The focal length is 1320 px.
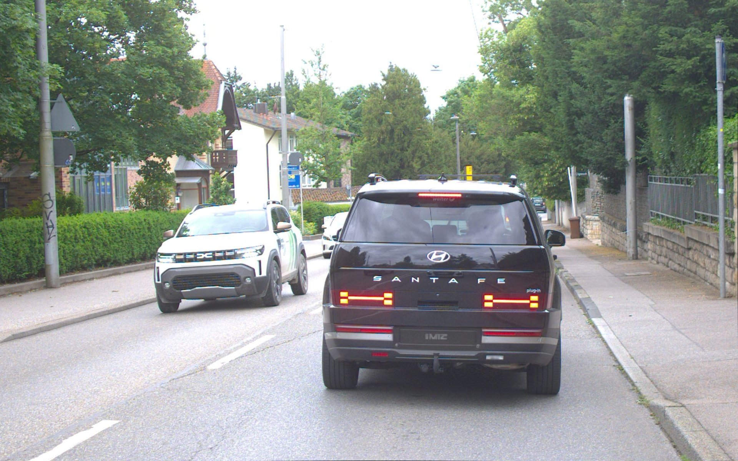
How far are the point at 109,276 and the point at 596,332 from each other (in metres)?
16.3

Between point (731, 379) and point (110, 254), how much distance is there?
2179 cm

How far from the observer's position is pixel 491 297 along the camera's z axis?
947cm

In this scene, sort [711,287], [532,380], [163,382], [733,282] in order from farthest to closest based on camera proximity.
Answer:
[711,287] > [733,282] > [163,382] > [532,380]

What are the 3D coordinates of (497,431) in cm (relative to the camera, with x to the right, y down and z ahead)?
(90, 140, 901)

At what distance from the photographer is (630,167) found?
1210 inches

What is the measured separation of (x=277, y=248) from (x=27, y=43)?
7.12m

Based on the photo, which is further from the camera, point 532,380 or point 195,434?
point 532,380

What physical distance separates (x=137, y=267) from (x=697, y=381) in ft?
73.4

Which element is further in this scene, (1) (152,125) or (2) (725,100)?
(1) (152,125)

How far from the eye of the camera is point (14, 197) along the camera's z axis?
4472 centimetres

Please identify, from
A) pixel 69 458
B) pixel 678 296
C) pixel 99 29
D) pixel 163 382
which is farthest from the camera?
pixel 99 29

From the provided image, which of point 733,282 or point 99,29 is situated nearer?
point 733,282

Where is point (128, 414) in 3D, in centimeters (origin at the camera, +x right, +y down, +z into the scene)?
(-171, 135, 947)

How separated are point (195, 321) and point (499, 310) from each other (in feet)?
30.7

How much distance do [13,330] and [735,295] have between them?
9.84 m

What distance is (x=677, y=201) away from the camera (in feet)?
88.8

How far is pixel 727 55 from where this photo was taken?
19.7m

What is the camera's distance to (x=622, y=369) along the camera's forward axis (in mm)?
12542

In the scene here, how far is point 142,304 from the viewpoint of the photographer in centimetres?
2192

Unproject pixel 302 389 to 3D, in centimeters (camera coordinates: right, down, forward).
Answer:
(-54, 137, 1105)

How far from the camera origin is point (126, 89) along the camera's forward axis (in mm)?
35938

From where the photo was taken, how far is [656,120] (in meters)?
31.2
